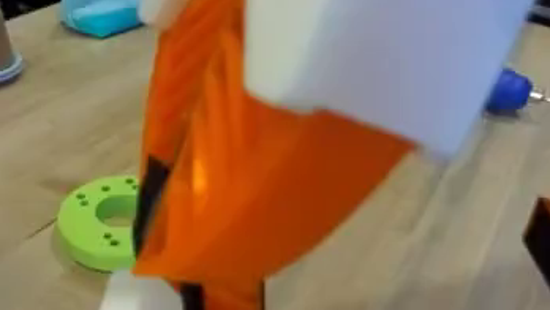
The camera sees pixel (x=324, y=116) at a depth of 3.7 inches.
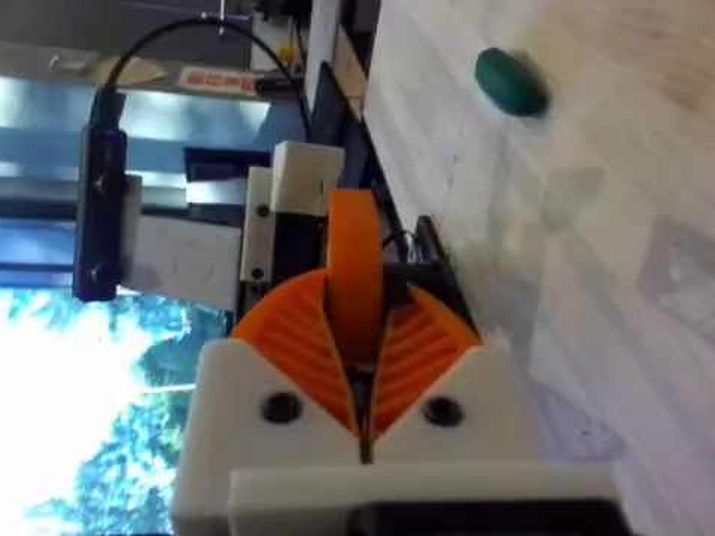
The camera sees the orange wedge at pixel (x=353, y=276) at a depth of 7.4 inches.
